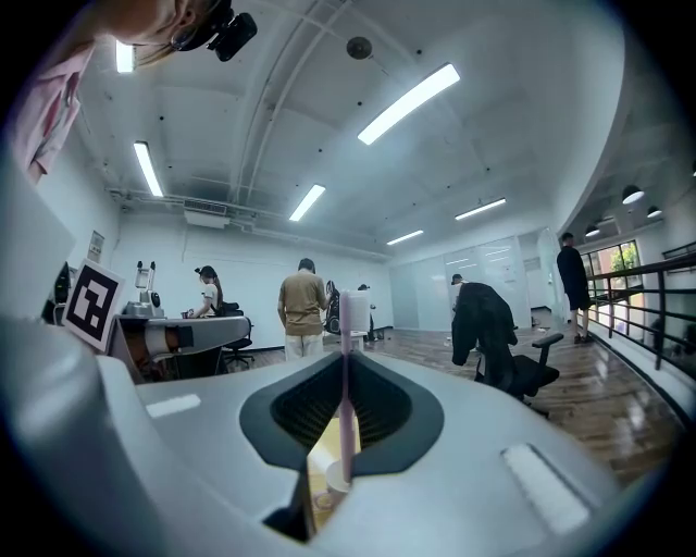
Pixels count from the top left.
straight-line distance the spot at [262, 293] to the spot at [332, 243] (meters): 2.24
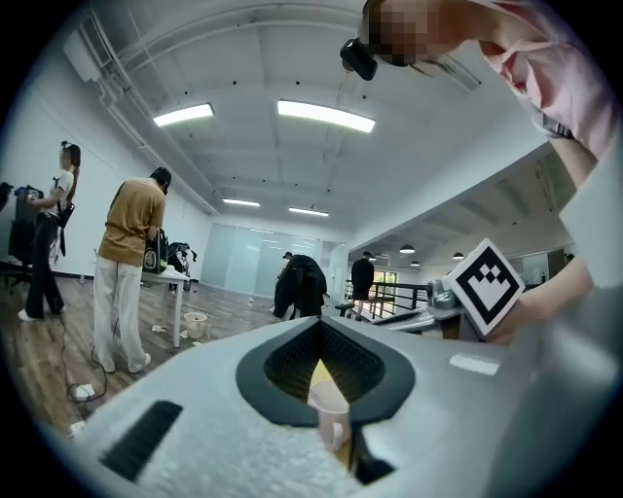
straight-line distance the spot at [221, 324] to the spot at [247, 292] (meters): 2.58
